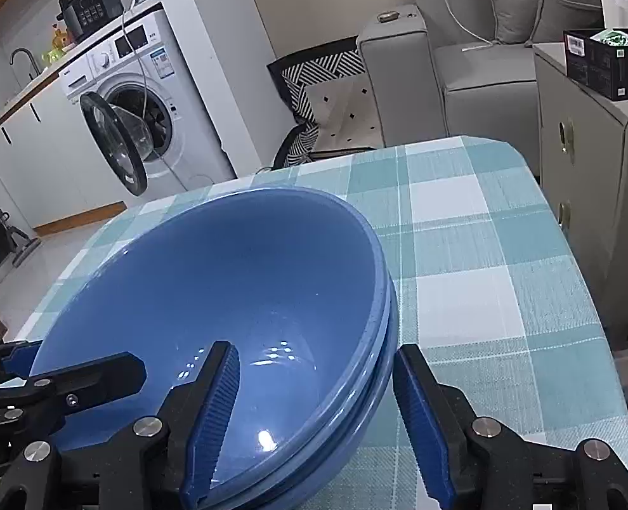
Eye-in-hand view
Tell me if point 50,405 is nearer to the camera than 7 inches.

Yes.

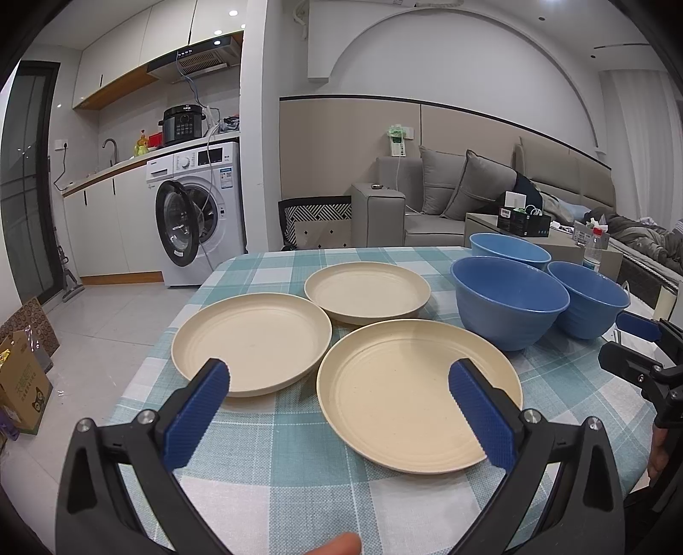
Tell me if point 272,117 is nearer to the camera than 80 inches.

Yes.

